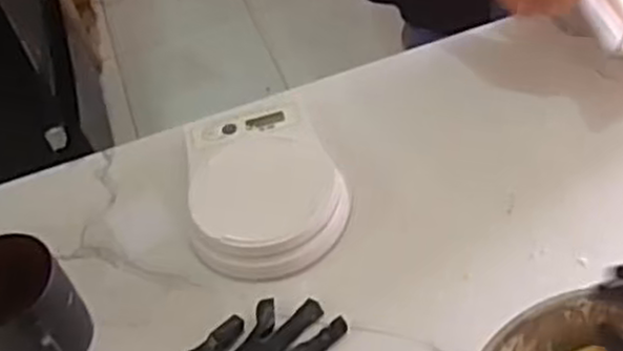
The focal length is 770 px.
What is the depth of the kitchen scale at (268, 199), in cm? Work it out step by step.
Opposite edges: (275, 98), (274, 279)
Physical size ≈ 16.6 cm
Apparent size = √((275 - 274)² + (279 - 98)²) = 181 px
Depth = focal length · physical size / apparent size = 770 · 16.6 / 181 = 70.6 cm
